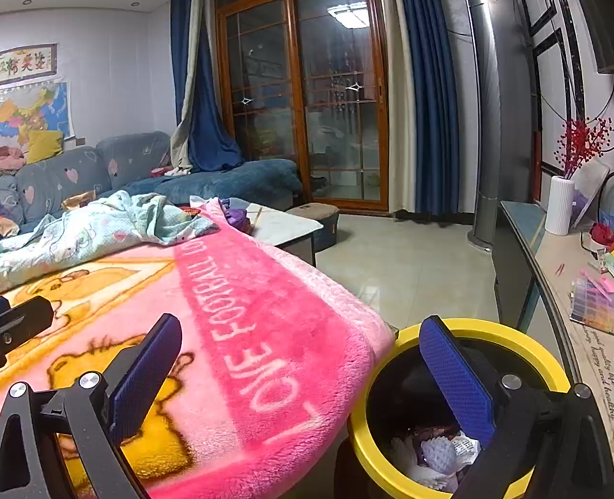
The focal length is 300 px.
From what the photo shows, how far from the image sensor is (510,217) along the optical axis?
933 mm

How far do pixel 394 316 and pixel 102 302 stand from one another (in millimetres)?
1084

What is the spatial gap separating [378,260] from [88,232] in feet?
4.752

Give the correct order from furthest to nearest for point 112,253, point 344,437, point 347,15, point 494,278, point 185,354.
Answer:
point 347,15 > point 494,278 > point 112,253 > point 185,354 > point 344,437

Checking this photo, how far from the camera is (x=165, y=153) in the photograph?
2.834 meters

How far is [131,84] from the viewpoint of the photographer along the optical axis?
2.583 metres

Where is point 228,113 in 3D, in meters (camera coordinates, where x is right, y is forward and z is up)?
(-0.794, 2.681, 1.367)

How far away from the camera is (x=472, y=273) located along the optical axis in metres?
1.416

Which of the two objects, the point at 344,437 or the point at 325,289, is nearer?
the point at 344,437

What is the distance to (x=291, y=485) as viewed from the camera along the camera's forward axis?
0.179 m

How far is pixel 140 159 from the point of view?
259.3 centimetres

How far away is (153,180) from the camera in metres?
2.293

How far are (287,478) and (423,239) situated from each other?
74.13 inches

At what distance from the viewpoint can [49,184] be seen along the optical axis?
1752 millimetres

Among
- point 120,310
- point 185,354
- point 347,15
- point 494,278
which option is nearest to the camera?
point 185,354

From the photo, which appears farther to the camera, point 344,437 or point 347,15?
point 347,15

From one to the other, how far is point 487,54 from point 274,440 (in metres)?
1.964

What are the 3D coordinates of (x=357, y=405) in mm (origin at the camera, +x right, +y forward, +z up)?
(53, 269, -161)

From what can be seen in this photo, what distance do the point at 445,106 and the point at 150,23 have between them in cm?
348.9

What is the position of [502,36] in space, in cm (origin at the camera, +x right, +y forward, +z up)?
(115.2, 108.5, 121.4)

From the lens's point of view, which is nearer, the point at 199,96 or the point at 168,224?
the point at 168,224

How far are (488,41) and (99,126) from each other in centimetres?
350.9

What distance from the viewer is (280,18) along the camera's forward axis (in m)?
2.095
